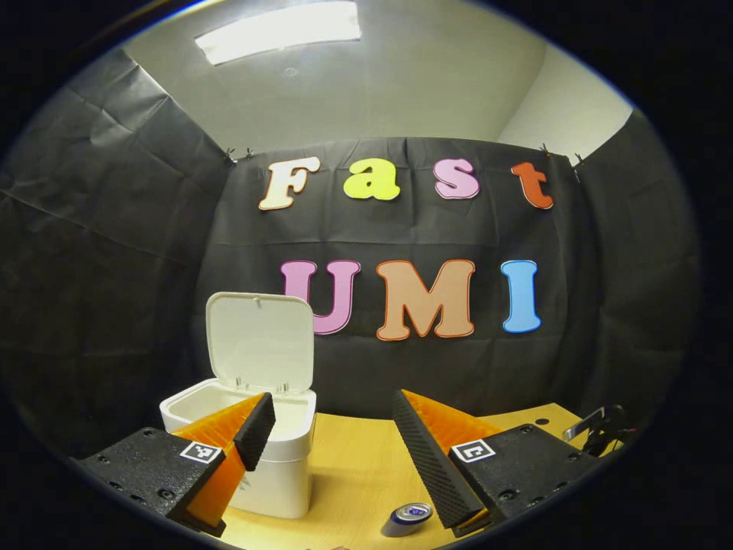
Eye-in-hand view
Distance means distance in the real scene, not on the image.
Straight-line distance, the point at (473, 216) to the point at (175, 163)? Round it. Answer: 113 cm
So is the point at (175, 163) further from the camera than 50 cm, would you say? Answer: Yes
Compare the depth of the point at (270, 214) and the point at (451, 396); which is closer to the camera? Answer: The point at (451, 396)
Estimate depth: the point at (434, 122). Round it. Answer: 169 cm
